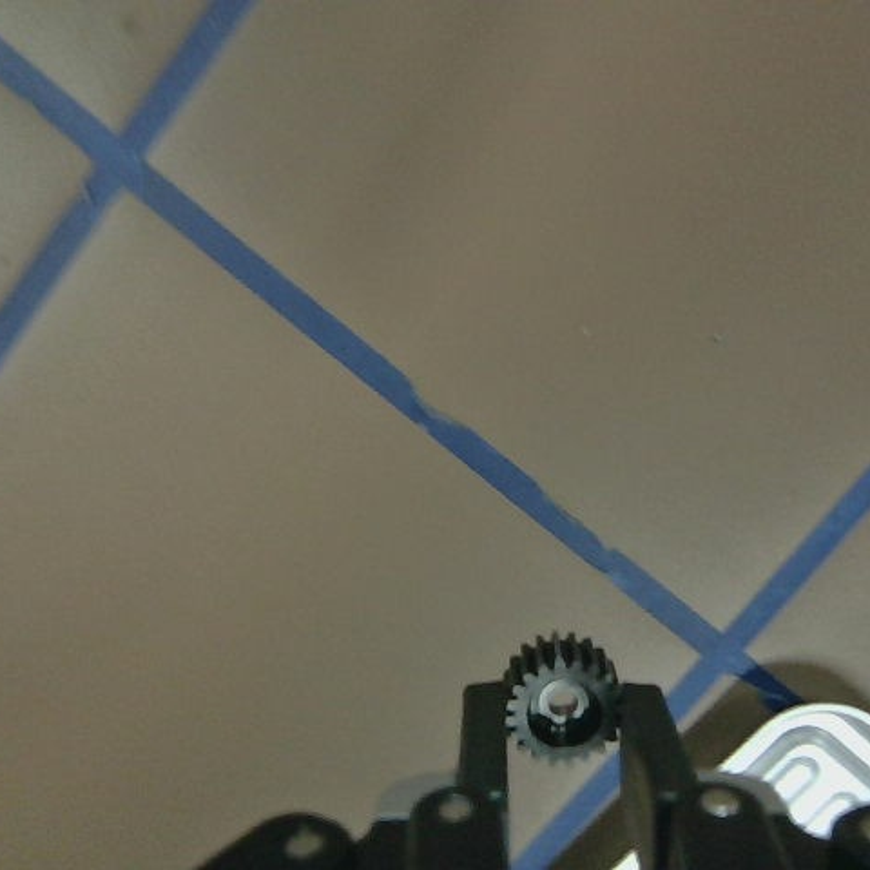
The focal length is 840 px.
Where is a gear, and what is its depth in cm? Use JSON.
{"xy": [562, 680], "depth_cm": 15.6}
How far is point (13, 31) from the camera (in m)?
0.242
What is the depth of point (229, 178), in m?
0.250
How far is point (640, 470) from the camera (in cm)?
26.7
